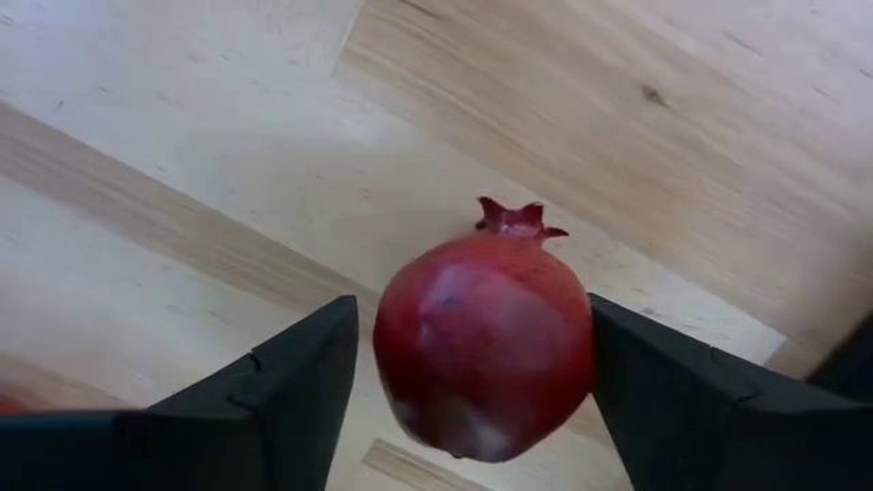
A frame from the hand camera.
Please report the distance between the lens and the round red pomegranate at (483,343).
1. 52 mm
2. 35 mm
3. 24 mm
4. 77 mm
4
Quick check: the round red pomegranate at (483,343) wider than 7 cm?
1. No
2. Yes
1
